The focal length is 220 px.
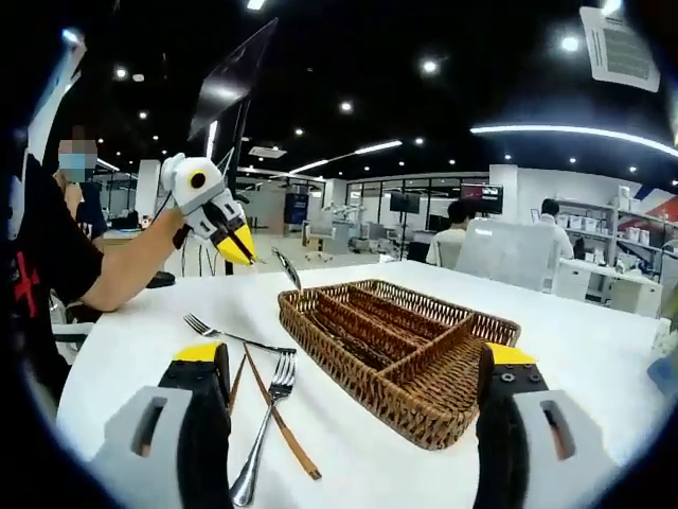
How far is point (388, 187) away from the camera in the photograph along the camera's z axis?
5746mm

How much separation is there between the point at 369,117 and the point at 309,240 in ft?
9.594

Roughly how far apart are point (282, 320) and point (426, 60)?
3049mm

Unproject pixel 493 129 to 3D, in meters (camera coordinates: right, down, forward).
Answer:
(2.375, -1.955, 2.841)

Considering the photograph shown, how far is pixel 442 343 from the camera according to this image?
0.871 ft

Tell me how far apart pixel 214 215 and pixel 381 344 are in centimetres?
29.2

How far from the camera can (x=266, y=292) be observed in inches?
20.03

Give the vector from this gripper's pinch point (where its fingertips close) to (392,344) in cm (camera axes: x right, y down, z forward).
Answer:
(4.3, 7.4, 14.7)

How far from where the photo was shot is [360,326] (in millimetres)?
325

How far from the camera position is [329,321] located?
383mm

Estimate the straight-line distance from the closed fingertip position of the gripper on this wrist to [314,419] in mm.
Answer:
133

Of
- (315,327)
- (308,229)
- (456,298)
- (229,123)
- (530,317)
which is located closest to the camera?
(315,327)

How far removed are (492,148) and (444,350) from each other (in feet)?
16.831

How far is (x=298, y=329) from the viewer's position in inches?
12.03

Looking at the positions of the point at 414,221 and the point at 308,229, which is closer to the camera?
the point at 308,229

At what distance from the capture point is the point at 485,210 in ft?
8.310

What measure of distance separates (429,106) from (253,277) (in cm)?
371.6

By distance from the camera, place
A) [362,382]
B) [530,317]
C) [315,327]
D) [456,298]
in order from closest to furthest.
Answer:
[362,382]
[315,327]
[530,317]
[456,298]

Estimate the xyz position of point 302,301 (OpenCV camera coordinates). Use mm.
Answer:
(-92, 104, 408)

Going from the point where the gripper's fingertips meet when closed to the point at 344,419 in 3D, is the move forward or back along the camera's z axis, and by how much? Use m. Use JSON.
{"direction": "forward", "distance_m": 0.048}

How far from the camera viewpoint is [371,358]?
280mm

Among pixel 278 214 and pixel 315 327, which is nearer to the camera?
pixel 315 327

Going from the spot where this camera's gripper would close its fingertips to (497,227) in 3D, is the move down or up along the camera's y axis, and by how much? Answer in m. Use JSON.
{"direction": "up", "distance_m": 0.143}

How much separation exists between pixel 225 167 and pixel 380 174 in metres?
5.467

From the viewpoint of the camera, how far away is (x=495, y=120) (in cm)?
275.1

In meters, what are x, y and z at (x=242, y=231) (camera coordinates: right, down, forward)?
(-0.136, -0.018, 0.256)
